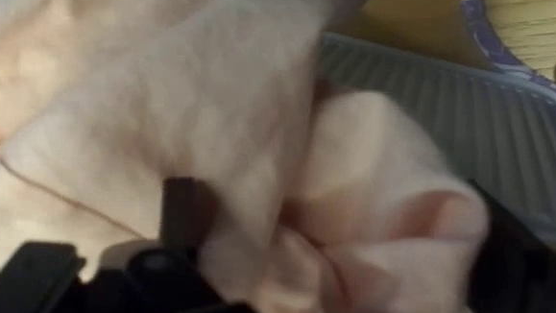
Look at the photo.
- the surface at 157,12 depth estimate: 17 centimeters
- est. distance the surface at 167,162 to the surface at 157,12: 4 centimeters
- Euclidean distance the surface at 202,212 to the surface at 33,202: 4 centimeters
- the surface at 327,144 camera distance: 17 centimeters
